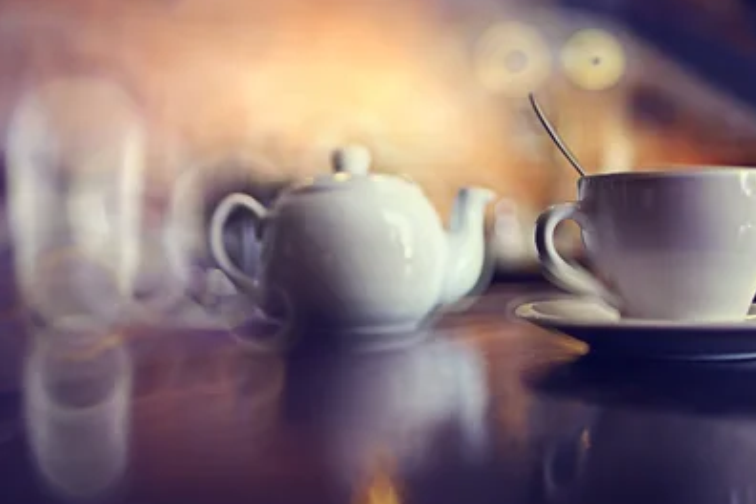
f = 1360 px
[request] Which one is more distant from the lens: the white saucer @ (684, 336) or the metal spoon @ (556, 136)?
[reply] the metal spoon
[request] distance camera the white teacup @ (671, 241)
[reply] 63.5 cm
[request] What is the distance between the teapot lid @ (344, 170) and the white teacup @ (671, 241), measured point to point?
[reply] 20.6 cm
